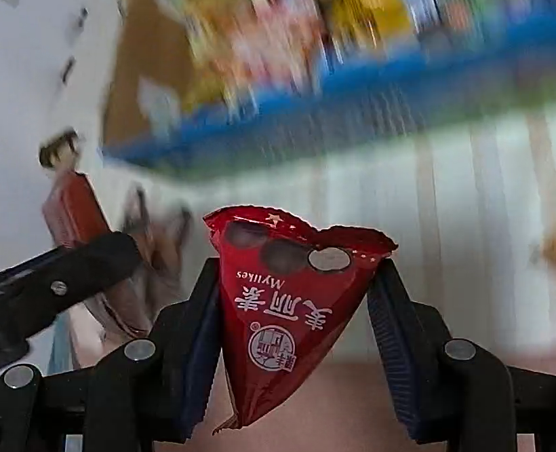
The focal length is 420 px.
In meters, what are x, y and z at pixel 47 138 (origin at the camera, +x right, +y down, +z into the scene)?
(-0.685, -0.234, 1.089)

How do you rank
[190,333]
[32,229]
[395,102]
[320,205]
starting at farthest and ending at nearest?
[32,229] → [320,205] → [395,102] → [190,333]

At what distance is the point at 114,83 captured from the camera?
0.363m

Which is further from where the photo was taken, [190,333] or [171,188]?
[171,188]

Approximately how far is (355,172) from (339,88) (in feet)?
0.371

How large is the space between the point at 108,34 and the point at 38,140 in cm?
39.4

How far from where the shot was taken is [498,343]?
9.71 inches

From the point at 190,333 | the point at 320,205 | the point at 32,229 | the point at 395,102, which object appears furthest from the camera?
the point at 32,229

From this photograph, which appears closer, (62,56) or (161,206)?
(161,206)

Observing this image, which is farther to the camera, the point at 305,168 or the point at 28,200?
the point at 28,200

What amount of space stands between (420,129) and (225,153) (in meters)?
0.151

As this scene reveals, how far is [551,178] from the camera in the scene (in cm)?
24.3

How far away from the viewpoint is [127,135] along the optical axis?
372 mm

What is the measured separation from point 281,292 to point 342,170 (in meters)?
0.253

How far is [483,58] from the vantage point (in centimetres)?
18.2

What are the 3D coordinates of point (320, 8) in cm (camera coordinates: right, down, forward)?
(3.5, -18.1, 31.7)

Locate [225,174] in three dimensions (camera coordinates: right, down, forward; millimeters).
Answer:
(-50, -48, 393)

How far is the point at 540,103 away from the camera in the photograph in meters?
0.229

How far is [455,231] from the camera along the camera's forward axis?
27.8cm

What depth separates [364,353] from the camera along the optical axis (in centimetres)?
32.1

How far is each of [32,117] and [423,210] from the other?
127.5 centimetres

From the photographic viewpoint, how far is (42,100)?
1.144 metres

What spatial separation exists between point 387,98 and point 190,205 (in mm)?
268
